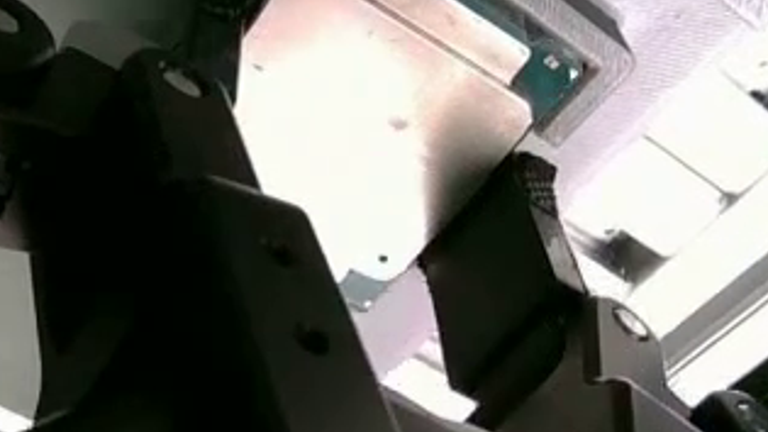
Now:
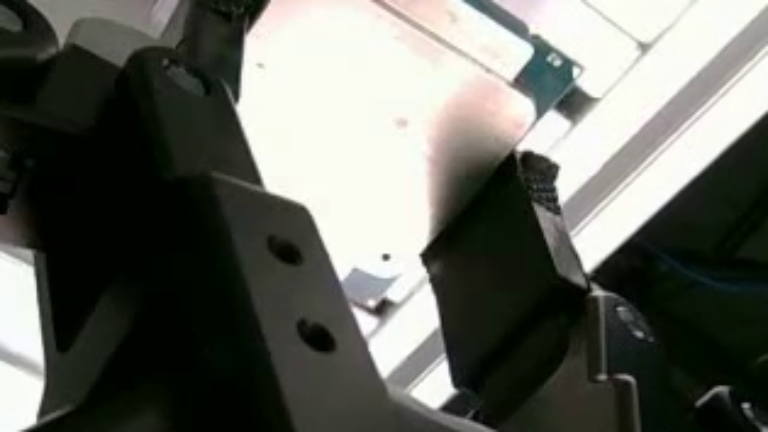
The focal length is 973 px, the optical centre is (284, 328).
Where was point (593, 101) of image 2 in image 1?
[660, 259]
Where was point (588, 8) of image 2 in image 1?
[660, 151]
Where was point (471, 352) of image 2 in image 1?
on the gripper
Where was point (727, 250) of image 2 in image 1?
hidden
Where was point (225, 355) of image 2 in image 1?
on the gripper
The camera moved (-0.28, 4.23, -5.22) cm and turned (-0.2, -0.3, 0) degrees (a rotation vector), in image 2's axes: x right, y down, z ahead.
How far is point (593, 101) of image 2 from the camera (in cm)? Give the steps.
Match in image 1: (660, 259)
Lens distortion: small
With the camera's turn undone = (660, 259) rotated by (0.2, 0.3, 0) degrees = (666, 255)
Parallax in y = 255 - 101 = 154 px
Pixels from centre = 255 - 328 = -73 px
Depth = (focal length * move down - pixels from centre * move ahead) / parallax = (973 * 4.23 - (-73) * (-5.22)) / 154 = (4115.79 - 381.06) / 154 = 3734.73 / 154 = 24.3 cm
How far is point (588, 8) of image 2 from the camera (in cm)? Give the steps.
Match in image 1: (660, 151)
Lens distortion: small
With the camera's turn undone = (660, 151) rotated by (0.2, 0.3, 0) degrees = (666, 147)
Parallax in y = 147 - 8 = 139 px
Pixels from centre = 147 - 328 = -181 px
Depth = (focal length * move down - pixels from centre * move ahead) / parallax = (973 * 4.23 - (-181) * (-5.22)) / 139 = (4115.79 - 944.82) / 139 = 3170.97 / 139 = 22.8 cm
